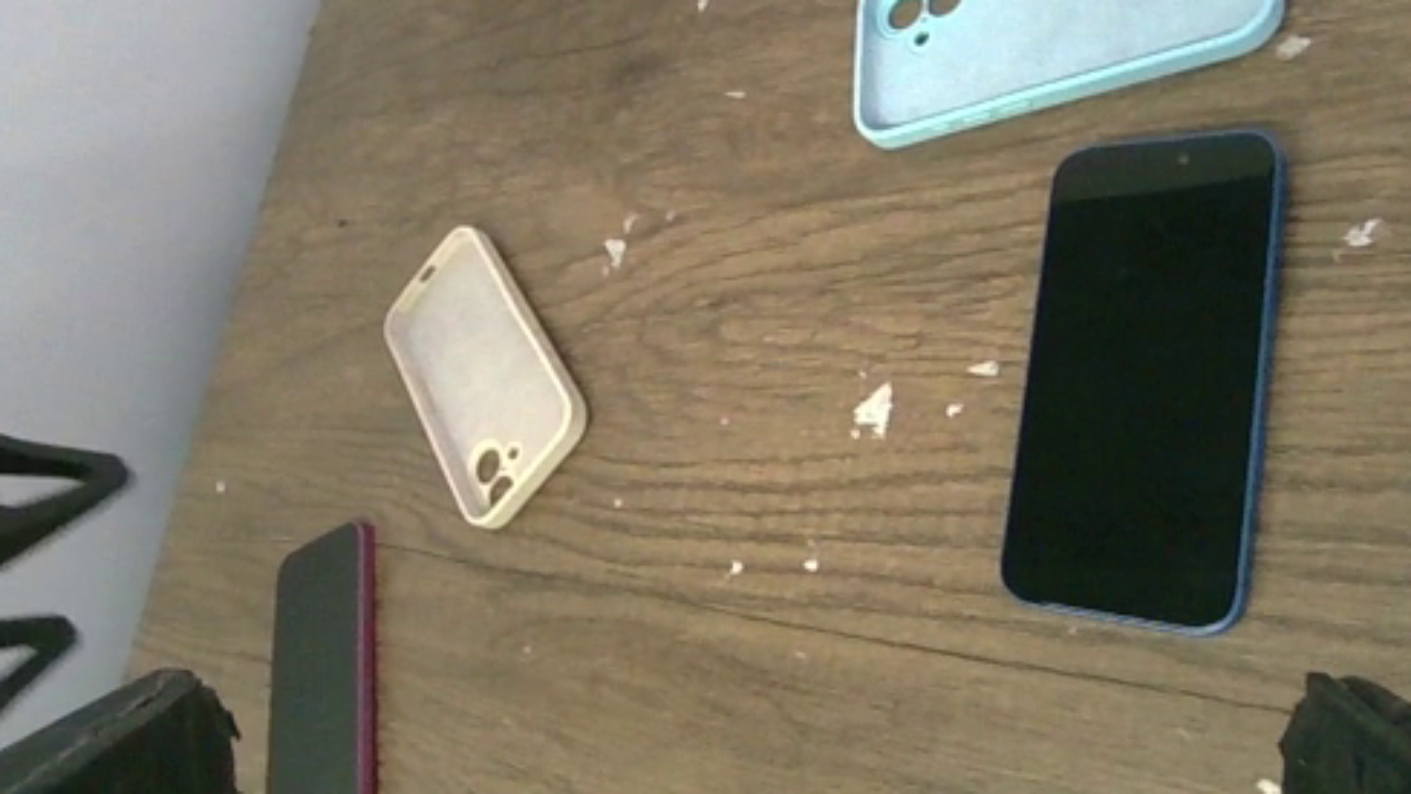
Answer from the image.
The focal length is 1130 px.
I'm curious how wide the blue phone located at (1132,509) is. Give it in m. 0.070 m, roughly.
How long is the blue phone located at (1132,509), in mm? Maybe 147 mm.
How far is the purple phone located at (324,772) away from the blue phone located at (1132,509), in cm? Approximately 38.6 cm.
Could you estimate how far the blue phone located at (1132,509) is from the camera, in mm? The blue phone located at (1132,509) sits about 322 mm away.
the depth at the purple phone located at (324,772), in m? About 0.511 m.
